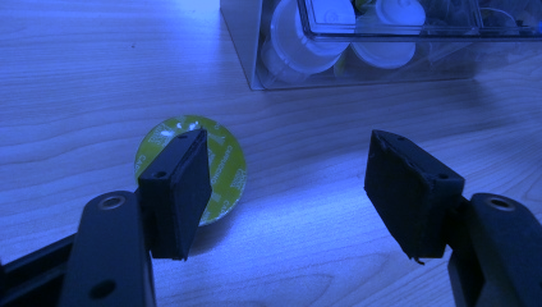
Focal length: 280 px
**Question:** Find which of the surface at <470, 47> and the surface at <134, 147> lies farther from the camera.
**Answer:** the surface at <470, 47>

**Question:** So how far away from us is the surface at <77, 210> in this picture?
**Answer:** ~5.7 in

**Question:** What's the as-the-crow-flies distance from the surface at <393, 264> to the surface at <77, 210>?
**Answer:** ~6.9 in

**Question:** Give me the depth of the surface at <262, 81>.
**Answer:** ~8.4 in

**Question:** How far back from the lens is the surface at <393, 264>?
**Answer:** ~6.3 in

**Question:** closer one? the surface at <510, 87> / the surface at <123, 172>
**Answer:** the surface at <123, 172>

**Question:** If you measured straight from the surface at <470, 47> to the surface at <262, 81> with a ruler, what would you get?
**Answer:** ~6.2 in

